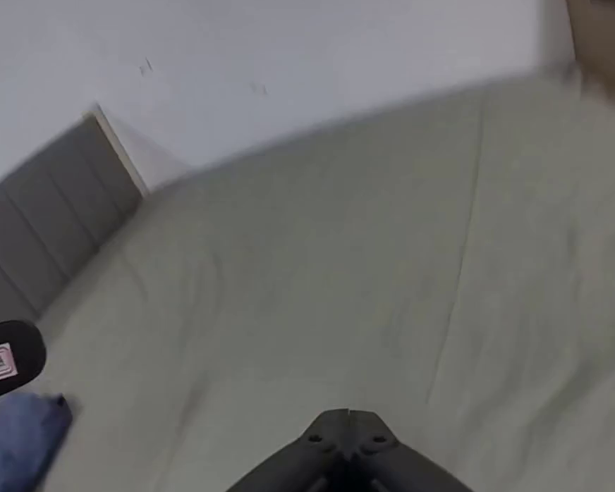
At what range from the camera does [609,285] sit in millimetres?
345

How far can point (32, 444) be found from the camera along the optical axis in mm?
471

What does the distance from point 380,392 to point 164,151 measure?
123.2cm

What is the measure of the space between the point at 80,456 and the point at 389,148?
31.63 inches

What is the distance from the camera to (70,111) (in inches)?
51.59

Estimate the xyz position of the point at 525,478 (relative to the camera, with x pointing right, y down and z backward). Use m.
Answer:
(0.168, 0.185, -0.251)

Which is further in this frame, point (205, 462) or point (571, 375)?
point (205, 462)

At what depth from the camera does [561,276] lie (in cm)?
38.4

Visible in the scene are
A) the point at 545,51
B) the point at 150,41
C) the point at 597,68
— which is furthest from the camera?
the point at 150,41

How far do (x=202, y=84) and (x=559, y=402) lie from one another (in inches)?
48.59

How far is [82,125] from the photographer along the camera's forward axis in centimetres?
119.9

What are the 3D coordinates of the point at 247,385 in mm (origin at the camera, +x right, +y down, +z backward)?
(-73, 166, -456)

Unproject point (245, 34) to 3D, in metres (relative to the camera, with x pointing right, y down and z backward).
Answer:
(-0.191, -0.614, -1.060)

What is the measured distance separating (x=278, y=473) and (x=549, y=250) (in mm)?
455

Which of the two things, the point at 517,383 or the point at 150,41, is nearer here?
the point at 517,383

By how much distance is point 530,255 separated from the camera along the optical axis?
1.411 ft

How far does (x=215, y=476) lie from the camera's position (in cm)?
36.9

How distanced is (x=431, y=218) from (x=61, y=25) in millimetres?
1388

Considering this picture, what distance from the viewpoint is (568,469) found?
9.37 inches

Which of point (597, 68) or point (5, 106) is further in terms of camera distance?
point (5, 106)

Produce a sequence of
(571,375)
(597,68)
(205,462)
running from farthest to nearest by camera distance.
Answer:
1. (597,68)
2. (205,462)
3. (571,375)

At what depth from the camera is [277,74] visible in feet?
3.670

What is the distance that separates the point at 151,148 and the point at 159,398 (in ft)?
3.542
